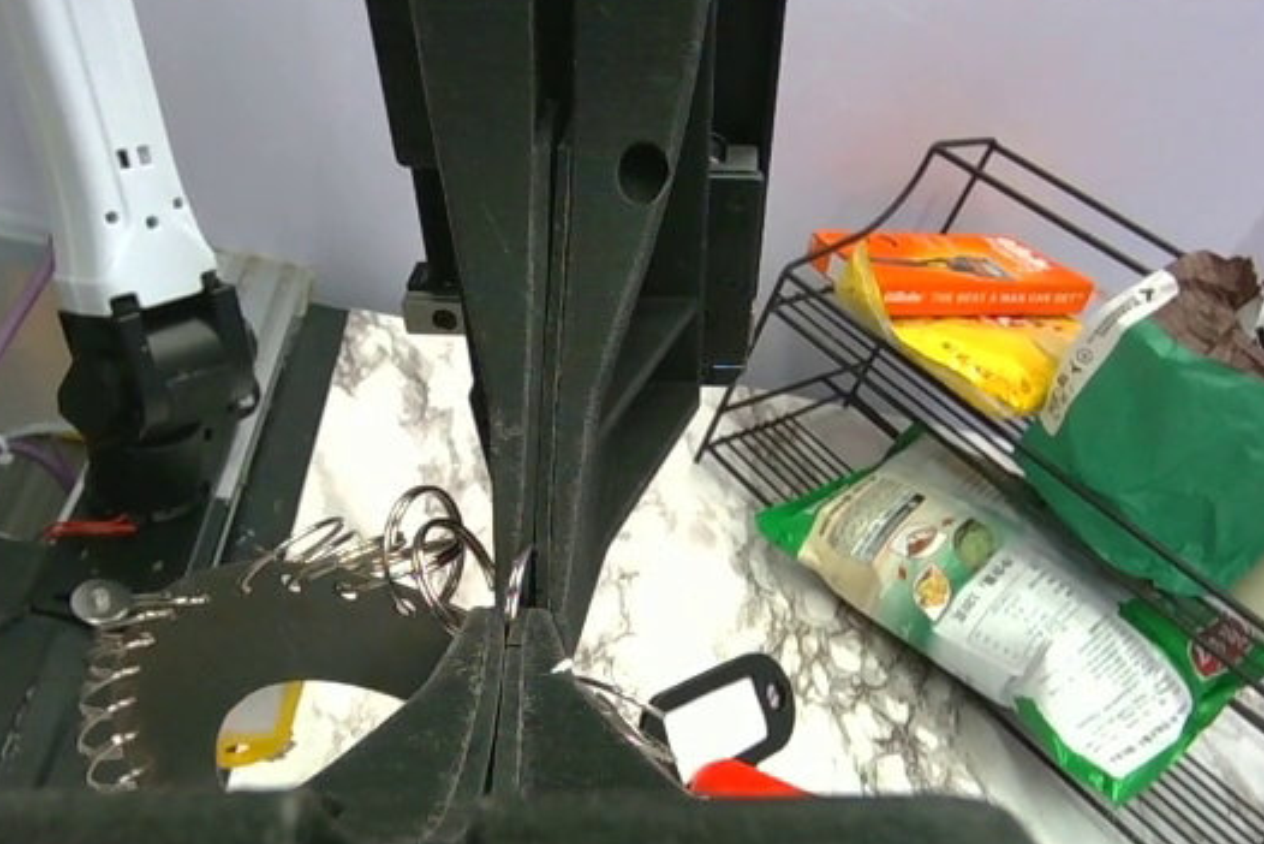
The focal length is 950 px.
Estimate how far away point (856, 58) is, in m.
0.67
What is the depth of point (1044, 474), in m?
0.53
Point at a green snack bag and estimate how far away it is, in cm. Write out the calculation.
Position in the image: (914, 537)
Endpoints: (947, 669), (1047, 540)
Size in the image = √((1047 - 947)² + (669 - 540)²) = 163 px
Real size ≈ 9.7 cm
Depth = focal length × real size / size in the image = 950 × 9.7 / 163 = 56.5 cm
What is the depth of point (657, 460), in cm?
19.5
